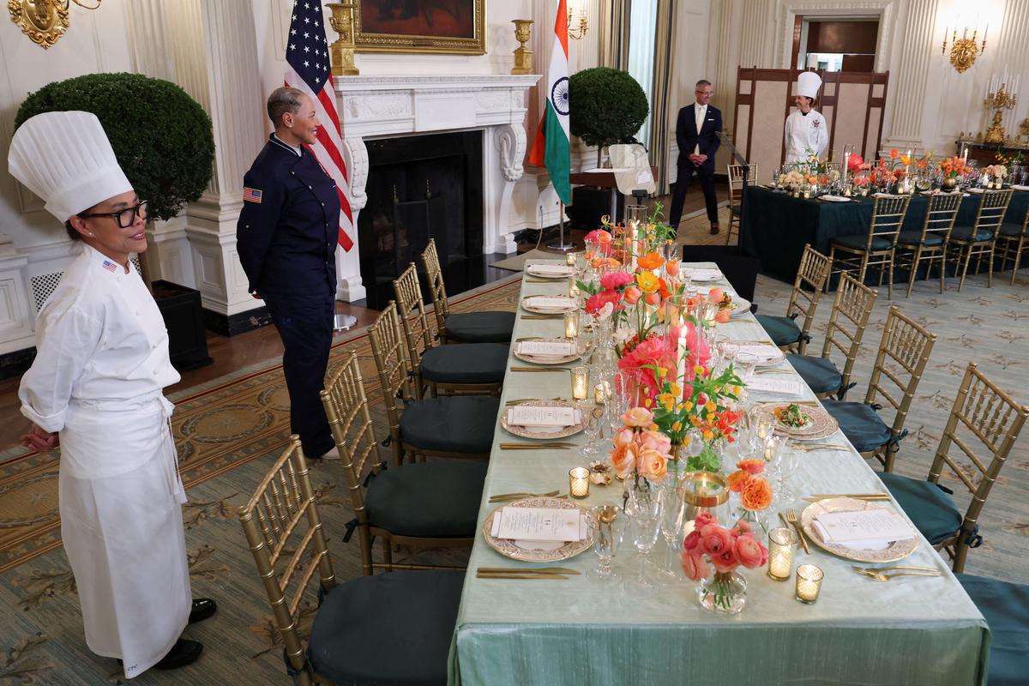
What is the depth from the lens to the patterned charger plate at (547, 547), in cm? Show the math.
Opposite edges: (482, 529), (593, 528)
True size across the view ≈ 26.9 cm
Size in the image = √((593 - 482)² + (529 - 528)²) = 111 px
Focal length ≈ 770 px
Depth = focal length × true size / size in the image = 770 × 26.9 / 111 = 186.6 cm
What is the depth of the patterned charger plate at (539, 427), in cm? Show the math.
Opposite edges: (500, 420), (584, 420)
True size across the view ≈ 26.8 cm
Size in the image = 584 - 500 = 84 px
Depth = focal length × true size / size in the image = 770 × 26.8 / 84 = 245.7 cm
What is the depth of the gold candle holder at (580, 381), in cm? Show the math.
Opposite edges: (580, 366), (580, 400)
True size across the view ≈ 11.7 cm
Size in the image = 400 - 366 = 34 px
Depth = focal length × true size / size in the image = 770 × 11.7 / 34 = 265.0 cm
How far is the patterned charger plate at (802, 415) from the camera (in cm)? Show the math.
Opposite edges: (761, 416), (835, 420)
True size across the view ≈ 23.5 cm
Size in the image = √((835 - 761)² + (420 - 416)²) = 74 px
Depth = focal length × true size / size in the image = 770 × 23.5 / 74 = 244.5 cm
